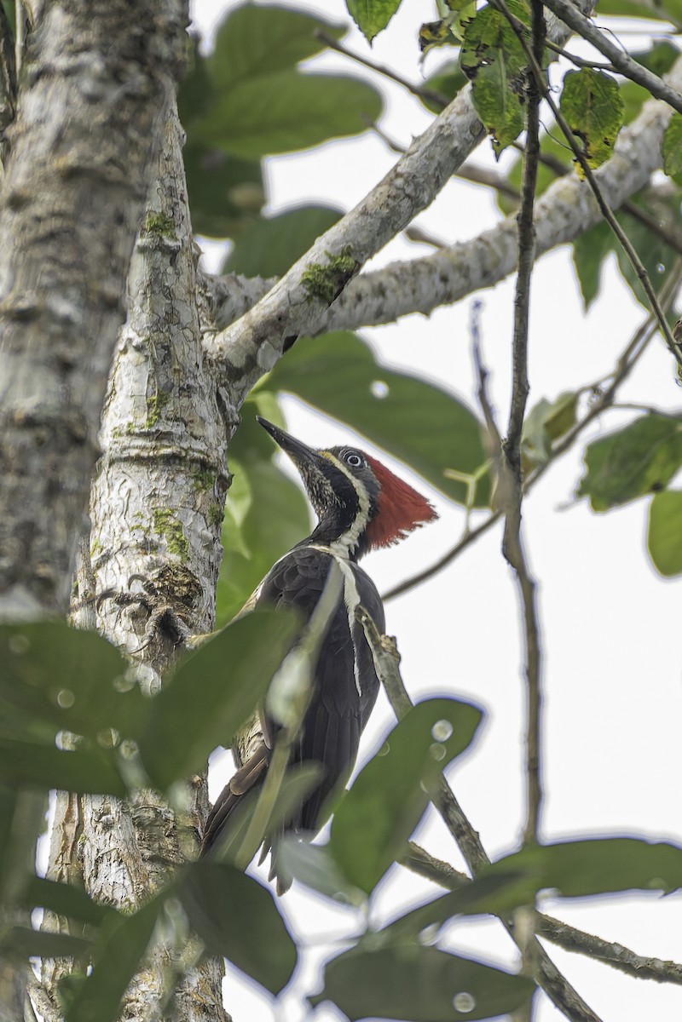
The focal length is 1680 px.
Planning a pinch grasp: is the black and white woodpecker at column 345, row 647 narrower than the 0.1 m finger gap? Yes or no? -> yes
